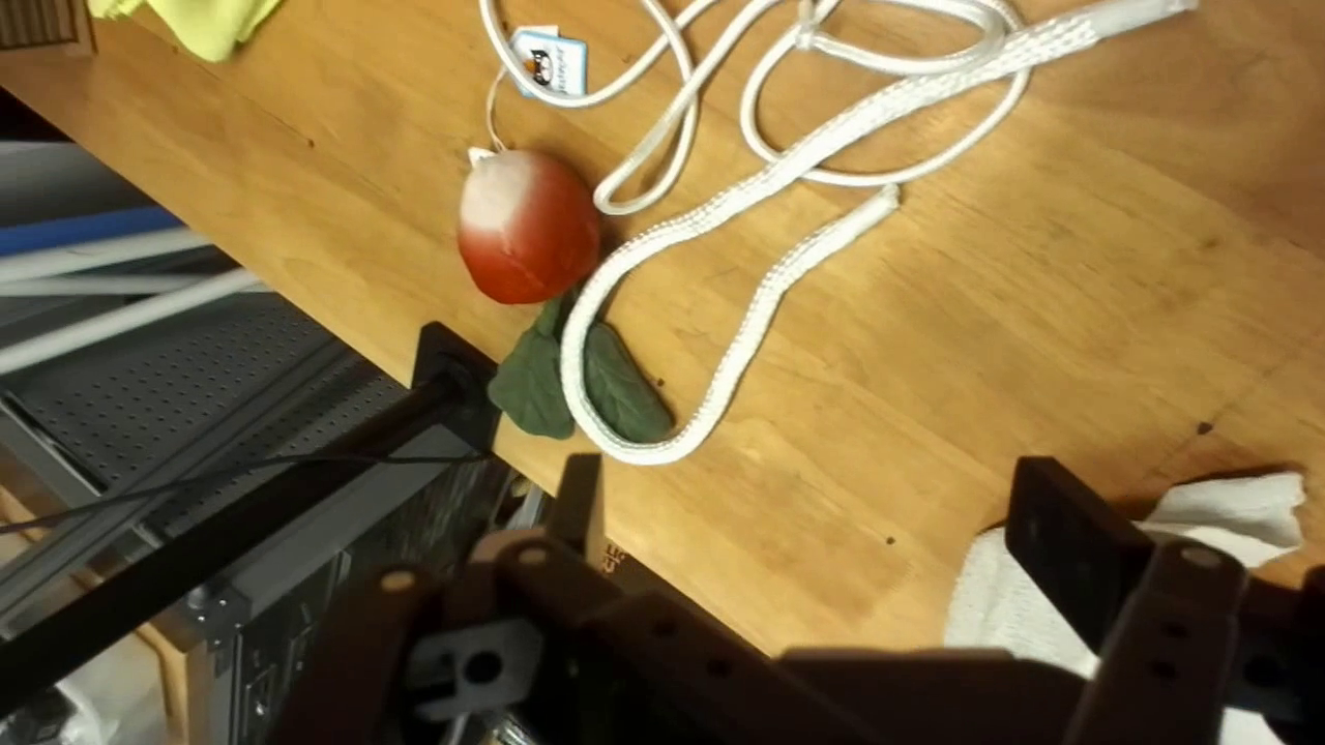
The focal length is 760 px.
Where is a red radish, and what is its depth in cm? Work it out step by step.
Pixel: (537, 232)
Opposite edges: (516, 304), (544, 152)
Apparent size = √((544 − 516)² + (304 − 152)²) = 155 px
Real size ≈ 7.9 cm
Distance from the camera = focal length × real size ÷ apparent size = 760 × 7.9 ÷ 155 = 38.7 cm
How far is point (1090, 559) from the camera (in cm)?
13.1
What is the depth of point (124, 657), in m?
0.925
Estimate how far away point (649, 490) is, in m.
0.513
